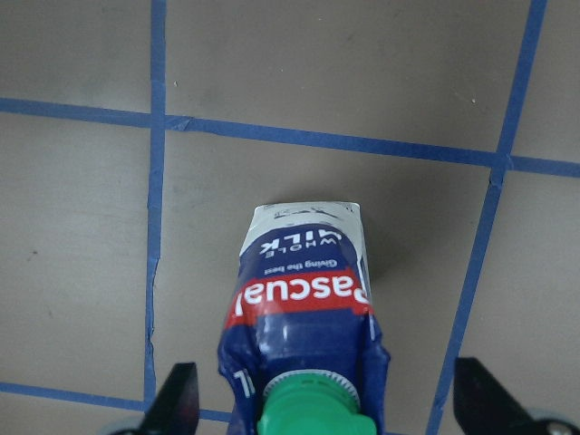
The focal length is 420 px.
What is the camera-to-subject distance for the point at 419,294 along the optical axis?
31.8 centimetres

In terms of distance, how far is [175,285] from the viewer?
32.6 cm

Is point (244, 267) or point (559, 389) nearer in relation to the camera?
point (244, 267)

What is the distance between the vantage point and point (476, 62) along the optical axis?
27.1 cm

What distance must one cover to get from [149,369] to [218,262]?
115mm

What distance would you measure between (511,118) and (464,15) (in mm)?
73

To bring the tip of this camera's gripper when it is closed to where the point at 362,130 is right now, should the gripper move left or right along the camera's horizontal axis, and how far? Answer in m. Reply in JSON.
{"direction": "right", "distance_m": 0.036}

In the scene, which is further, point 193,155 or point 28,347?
point 28,347

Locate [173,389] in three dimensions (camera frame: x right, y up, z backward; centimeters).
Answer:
(-3.5, -5.1, -12.6)

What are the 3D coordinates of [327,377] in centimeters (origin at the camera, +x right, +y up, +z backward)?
(1.1, -5.0, -13.1)

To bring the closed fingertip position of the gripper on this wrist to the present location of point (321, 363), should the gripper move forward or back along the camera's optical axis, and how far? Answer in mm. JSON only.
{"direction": "back", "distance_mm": 27}

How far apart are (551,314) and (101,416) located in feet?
1.237

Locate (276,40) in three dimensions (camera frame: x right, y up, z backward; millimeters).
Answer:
(-10, 115, -273)

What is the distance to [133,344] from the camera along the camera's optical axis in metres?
0.342

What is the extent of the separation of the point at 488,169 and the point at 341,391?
0.219m

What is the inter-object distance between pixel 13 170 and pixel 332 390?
0.293 metres

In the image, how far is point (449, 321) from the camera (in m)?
0.323

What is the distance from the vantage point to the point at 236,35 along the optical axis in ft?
0.897

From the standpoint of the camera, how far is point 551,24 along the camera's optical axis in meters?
0.262

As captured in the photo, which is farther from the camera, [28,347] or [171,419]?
[28,347]

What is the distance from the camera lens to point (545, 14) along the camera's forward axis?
261 millimetres

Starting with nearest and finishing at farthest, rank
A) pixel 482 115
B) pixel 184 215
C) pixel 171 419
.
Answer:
pixel 171 419 → pixel 482 115 → pixel 184 215

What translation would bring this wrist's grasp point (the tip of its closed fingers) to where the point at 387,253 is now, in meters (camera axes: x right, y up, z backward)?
(0.058, 0.031, -0.150)

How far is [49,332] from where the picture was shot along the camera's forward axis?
343 mm

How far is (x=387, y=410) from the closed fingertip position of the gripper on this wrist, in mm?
224

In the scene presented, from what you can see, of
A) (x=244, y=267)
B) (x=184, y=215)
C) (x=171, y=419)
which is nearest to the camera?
(x=171, y=419)
